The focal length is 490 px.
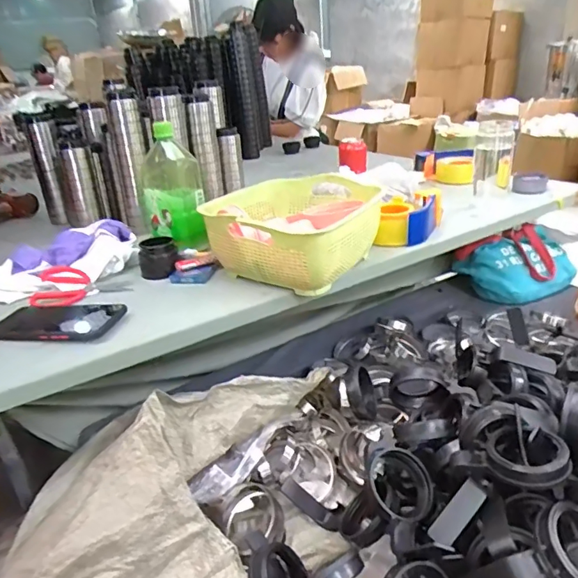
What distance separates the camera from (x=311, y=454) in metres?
0.622

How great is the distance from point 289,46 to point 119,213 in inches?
50.67

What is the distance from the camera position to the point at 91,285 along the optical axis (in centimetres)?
73.5

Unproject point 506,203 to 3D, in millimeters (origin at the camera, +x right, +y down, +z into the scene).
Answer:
(450, -177, 1015)

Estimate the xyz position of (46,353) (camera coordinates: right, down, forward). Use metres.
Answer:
(-0.294, 0.079, 0.595)

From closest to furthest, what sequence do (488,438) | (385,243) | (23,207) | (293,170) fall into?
(488,438), (385,243), (23,207), (293,170)

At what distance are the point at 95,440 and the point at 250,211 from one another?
41.7 cm

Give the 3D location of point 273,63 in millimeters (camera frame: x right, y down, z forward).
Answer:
(-69, -986, 2141)

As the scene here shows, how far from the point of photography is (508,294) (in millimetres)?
934

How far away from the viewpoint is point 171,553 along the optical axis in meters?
0.478

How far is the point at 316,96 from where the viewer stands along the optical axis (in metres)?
2.040

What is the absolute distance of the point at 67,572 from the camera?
0.431 metres

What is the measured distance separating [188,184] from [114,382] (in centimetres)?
34.6

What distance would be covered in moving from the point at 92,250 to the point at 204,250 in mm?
184

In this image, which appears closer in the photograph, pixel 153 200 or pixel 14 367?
pixel 14 367

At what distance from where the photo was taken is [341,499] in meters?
0.557

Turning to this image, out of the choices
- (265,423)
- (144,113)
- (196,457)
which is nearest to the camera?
(196,457)

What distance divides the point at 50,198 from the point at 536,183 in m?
1.084

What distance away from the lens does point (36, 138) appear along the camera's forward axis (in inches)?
39.78

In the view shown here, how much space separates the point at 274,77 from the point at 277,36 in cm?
25.4

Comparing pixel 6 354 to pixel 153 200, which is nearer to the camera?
pixel 6 354

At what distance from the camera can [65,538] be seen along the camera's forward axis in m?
0.440
